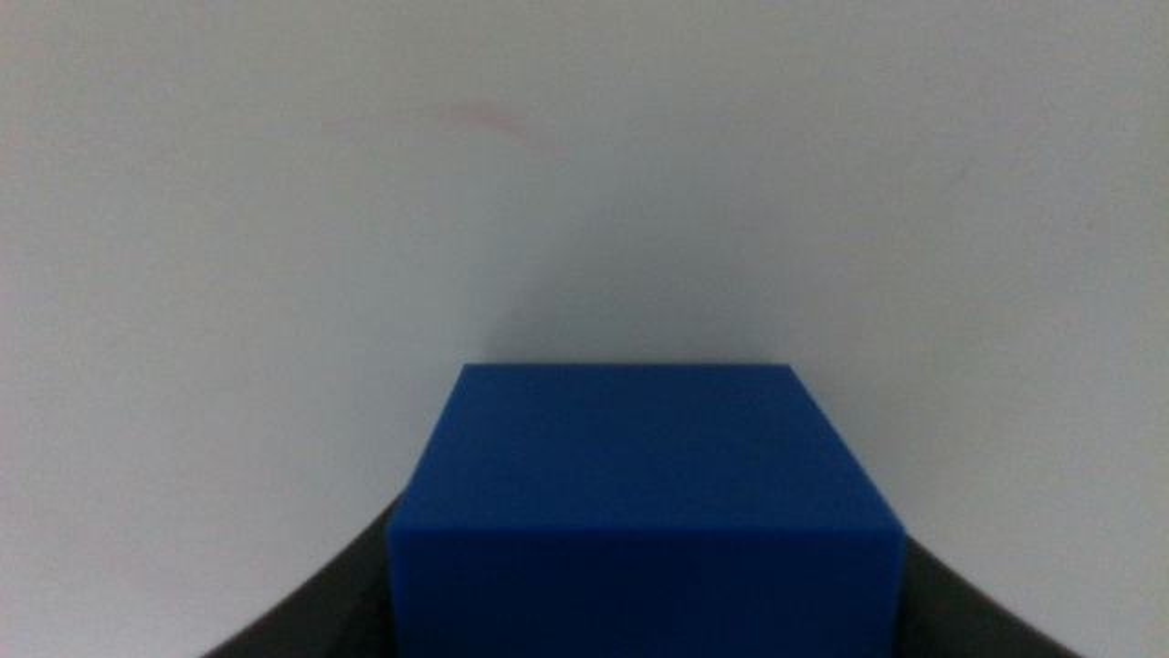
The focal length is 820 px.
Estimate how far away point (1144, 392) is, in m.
0.124
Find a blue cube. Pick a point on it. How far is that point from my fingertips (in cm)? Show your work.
Where the fingertips would meet: at (623, 556), depth ~ 11.9 cm
Blue cube: at (649, 503), depth ~ 8.8 cm
Ahead = object depth - fingertip depth = 8.8 - 11.9 = -3.1 cm
Right of the fingertips ~ 0.1 cm
Down from the fingertips ~ -1.4 cm
Distance = sqrt(ahead**2 + right**2 + down**2) = sqrt((-3.1)**2 + 0.1**2 + (-1.4)**2) = 3.4 cm
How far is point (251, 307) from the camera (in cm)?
12.6
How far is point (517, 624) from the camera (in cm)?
8.6
